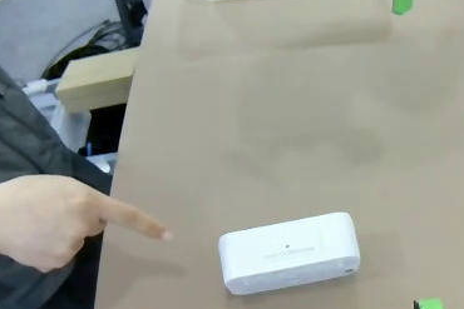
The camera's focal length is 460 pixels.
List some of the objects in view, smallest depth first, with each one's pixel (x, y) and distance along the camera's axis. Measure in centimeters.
- white rectangular case: [305, 250], 42.6 cm
- wooden block: [104, 80], 158.0 cm

